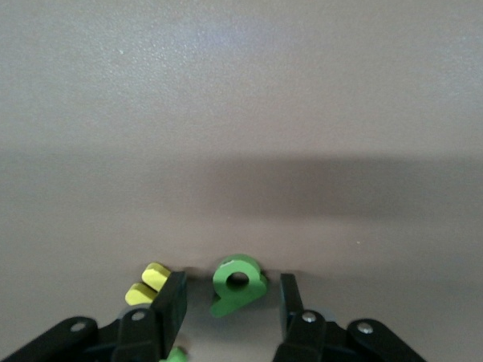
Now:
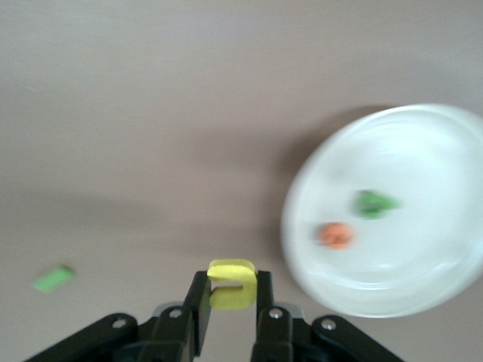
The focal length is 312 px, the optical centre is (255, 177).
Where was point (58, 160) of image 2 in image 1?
[164, 168]
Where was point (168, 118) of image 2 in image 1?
[343, 72]
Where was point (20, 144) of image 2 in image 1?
[106, 150]
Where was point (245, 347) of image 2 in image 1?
out of view
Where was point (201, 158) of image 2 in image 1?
[404, 137]
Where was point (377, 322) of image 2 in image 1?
out of view
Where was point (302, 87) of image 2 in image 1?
out of view
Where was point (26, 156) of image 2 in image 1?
[116, 168]
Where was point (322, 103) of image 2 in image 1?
out of view
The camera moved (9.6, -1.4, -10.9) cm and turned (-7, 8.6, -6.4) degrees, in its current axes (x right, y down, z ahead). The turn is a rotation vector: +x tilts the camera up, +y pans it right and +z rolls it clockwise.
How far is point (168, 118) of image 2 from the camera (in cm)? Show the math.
Match in image 1: (343, 72)
Lens distortion: small
Without the rotation = (343, 72) rotated by (7, -8.6, 6.4) degrees = (310, 40)
Parallax in x = 310 - 168 = 142 px
Pixels from centre = 310 - 255 = 55 px
Depth = (focal length * move right - pixels from centre * move ahead) / parallax = (312 * 9.6 - 55 * (-10.9)) / 142 = (2995.2 - (-599.5)) / 142 = 3594.7 / 142 = 25.3 cm
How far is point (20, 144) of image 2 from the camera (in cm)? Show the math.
Match in image 1: (106, 150)
Lens distortion: small
Without the rotation = (106, 150) rotated by (7, -8.6, 6.4) degrees = (46, 85)
Parallax in y = 85 - 144 = -59 px
Pixels from centre = 85 - 177 = -92 px
Depth = (focal length * move down - pixels from centre * move ahead) / parallax = (312 * (-1.4) - (-92) * (-10.9)) / (-59) = (-436.8 - 1002.8) / (-59) = -1439.6 / (-59) = 24.4 cm
